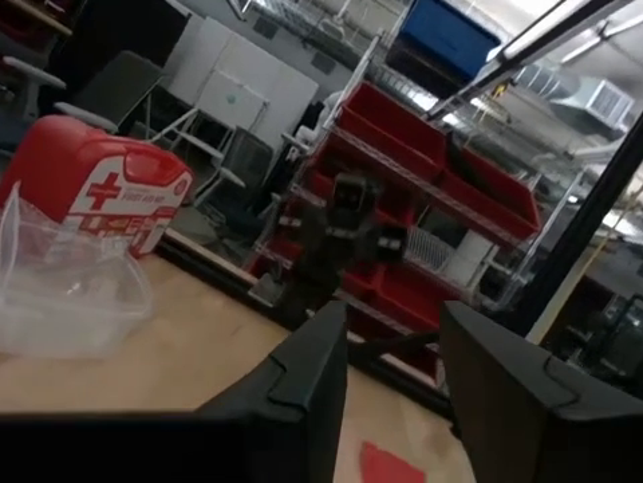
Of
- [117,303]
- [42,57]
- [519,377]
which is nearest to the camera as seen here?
[519,377]

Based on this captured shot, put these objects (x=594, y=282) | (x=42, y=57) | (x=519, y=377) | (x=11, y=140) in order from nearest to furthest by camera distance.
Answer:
(x=519, y=377)
(x=11, y=140)
(x=42, y=57)
(x=594, y=282)

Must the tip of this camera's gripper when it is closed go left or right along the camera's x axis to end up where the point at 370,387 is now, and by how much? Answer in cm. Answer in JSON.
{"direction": "right", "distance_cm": 6.3}

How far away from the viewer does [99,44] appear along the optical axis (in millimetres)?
3620

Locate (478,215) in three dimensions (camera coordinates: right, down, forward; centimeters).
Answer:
(77.1, -12.8, 206.9)

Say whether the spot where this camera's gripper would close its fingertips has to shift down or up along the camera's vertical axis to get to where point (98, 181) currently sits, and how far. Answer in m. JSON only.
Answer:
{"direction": "up", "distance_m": 0.088}

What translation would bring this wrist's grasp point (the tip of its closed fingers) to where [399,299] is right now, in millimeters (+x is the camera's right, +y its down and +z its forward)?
(373, 269, 2023)

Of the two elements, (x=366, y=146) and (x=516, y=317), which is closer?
(x=516, y=317)

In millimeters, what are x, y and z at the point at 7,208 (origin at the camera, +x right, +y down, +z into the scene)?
(-297, -31, 434)

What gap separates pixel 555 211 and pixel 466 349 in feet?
14.058

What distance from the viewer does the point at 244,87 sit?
4.701 metres

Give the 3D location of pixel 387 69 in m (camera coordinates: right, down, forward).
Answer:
(0.364, -0.936, 2.342)

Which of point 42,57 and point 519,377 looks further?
point 42,57

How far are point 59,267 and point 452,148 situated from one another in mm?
2044

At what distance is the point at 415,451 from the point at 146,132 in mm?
4898

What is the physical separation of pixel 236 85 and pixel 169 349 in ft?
15.158

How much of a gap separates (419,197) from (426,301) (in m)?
0.536

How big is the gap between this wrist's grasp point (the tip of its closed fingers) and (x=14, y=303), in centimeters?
37.0

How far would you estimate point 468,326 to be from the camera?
0.283 ft

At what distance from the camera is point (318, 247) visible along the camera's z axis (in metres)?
0.606

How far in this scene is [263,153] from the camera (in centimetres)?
379.2

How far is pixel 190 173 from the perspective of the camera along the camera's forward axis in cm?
69.7

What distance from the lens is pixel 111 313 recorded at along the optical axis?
1.344 ft

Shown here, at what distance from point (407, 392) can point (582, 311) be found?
456.3 centimetres

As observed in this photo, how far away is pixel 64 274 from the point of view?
0.491 m

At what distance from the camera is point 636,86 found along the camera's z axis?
3.349 metres

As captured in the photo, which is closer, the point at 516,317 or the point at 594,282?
the point at 516,317
